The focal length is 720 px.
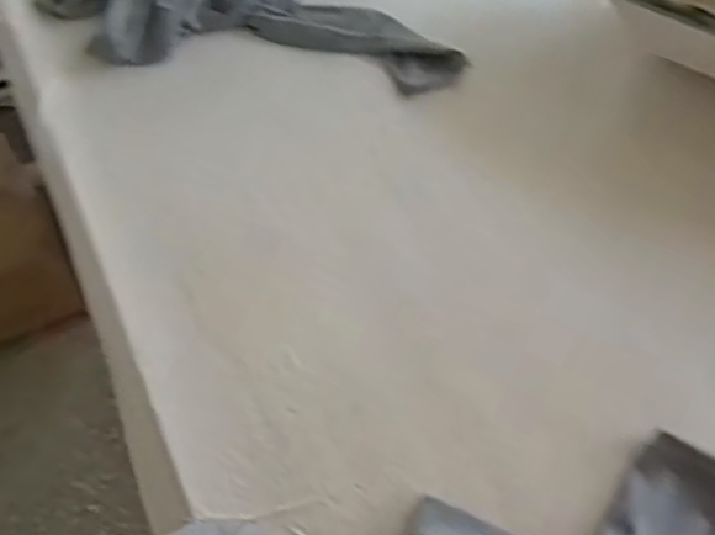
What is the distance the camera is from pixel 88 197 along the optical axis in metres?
0.815

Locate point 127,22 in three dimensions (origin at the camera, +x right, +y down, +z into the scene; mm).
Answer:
(-279, -299, 857)

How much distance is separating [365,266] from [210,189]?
18.4 cm

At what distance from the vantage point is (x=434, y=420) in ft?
2.186

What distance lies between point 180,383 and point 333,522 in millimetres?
192

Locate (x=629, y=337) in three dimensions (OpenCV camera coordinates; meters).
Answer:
(0.259, 0.065, 0.692)

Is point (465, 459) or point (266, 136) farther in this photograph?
point (266, 136)

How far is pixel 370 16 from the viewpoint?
2.902ft

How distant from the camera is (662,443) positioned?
2.095ft

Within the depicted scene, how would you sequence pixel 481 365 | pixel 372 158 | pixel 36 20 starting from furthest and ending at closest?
1. pixel 36 20
2. pixel 372 158
3. pixel 481 365

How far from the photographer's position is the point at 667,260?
760mm

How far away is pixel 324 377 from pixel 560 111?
1.364 ft

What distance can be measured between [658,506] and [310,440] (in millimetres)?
303

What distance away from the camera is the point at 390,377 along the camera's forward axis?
696mm

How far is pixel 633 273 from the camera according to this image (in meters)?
0.744

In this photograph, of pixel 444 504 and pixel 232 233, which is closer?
pixel 444 504

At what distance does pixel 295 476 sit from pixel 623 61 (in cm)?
60.0

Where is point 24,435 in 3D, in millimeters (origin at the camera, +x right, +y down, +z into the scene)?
(-758, 382, 1625)

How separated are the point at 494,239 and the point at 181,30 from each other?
470 mm

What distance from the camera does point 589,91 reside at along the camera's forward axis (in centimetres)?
83.8

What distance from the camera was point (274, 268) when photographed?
2.419ft

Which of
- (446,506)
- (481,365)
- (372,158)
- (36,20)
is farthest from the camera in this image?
(36,20)

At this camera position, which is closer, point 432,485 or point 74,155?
point 432,485
